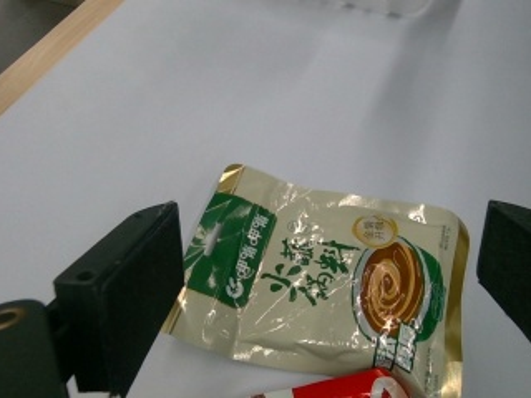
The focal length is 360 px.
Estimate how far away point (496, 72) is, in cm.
31.3
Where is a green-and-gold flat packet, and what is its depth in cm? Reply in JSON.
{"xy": [326, 277], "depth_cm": 22.9}
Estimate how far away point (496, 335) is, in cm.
21.0
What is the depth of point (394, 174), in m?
0.27
